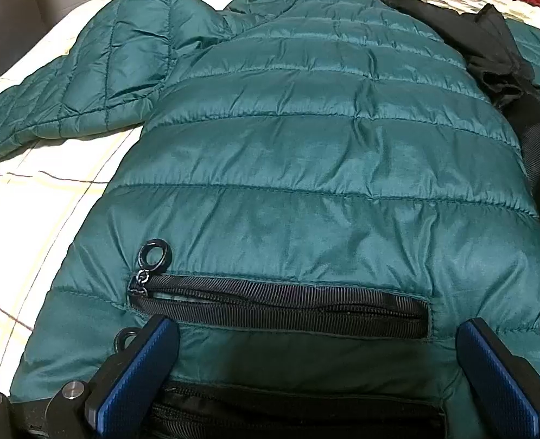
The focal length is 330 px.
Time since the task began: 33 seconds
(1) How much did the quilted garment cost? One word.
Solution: Unknown
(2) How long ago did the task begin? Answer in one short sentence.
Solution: The task began 33 seconds ago.
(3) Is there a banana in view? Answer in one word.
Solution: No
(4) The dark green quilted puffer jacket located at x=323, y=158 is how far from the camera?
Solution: 13.8 centimetres
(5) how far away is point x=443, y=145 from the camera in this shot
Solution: 13.8 centimetres
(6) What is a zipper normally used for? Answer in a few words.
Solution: Opening and closing fabric
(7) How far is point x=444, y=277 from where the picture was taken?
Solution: 10.3 centimetres
